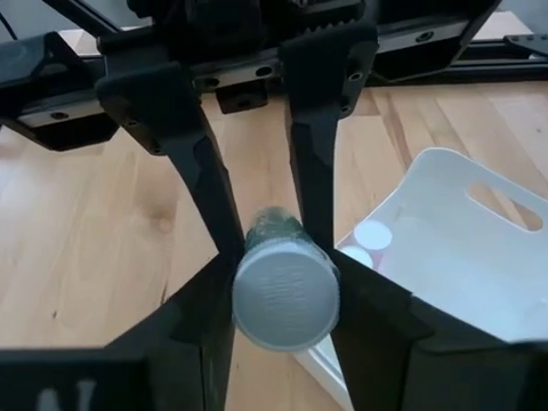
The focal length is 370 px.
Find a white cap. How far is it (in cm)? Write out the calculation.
Position in the image: (287, 281)
Opposite edges: (286, 239), (286, 351)
Size in the image = 351 − 239 = 112 px
Real size ≈ 2.7 cm
Distance from the camera = focal length × real size / size in the image = 370 × 2.7 / 112 = 8.9 cm
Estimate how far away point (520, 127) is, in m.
0.433
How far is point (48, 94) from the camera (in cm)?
13.9
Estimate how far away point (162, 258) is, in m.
0.333
